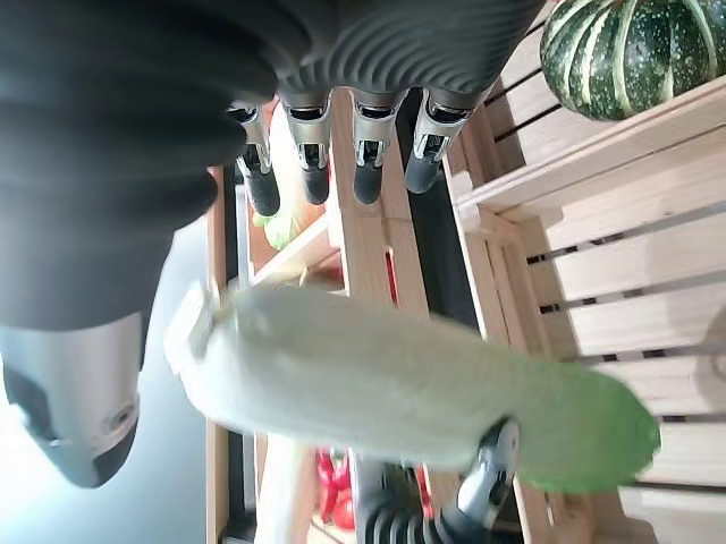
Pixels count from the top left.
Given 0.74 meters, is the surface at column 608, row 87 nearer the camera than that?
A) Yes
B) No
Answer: A
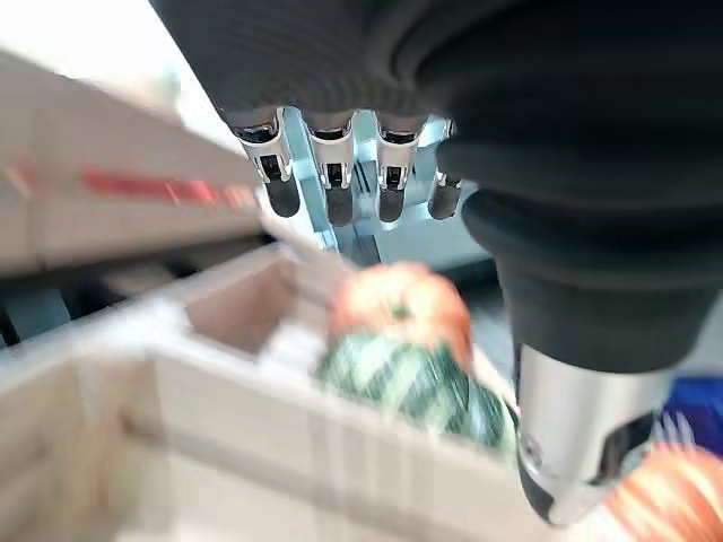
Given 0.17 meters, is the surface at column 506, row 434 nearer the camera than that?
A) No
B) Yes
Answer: A
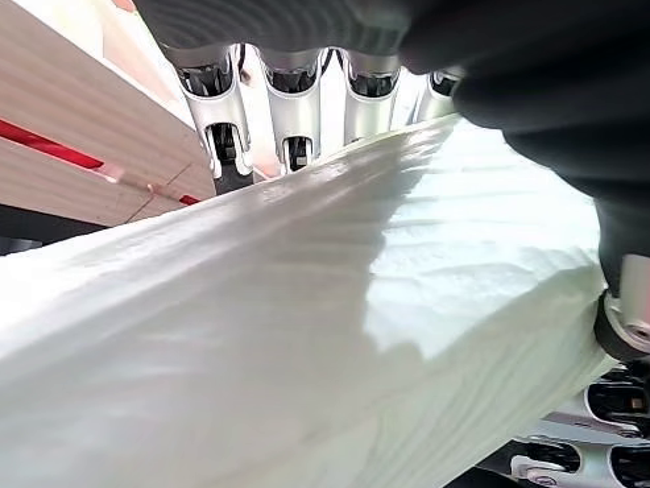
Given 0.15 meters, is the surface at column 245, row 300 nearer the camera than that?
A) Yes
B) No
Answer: A
